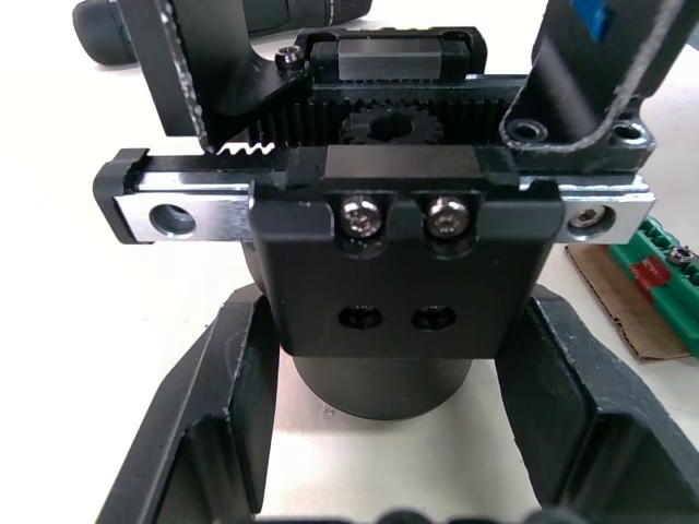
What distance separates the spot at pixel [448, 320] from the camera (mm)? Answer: Its depth is about 67 mm.
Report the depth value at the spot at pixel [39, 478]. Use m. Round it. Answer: It's roughly 0.09 m from the lens.
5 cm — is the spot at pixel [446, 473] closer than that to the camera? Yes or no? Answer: no
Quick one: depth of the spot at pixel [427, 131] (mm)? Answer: I'd say 67 mm.
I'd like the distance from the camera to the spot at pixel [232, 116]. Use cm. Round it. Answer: 6 cm, roughly.
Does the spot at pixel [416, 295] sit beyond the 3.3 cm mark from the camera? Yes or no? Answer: yes
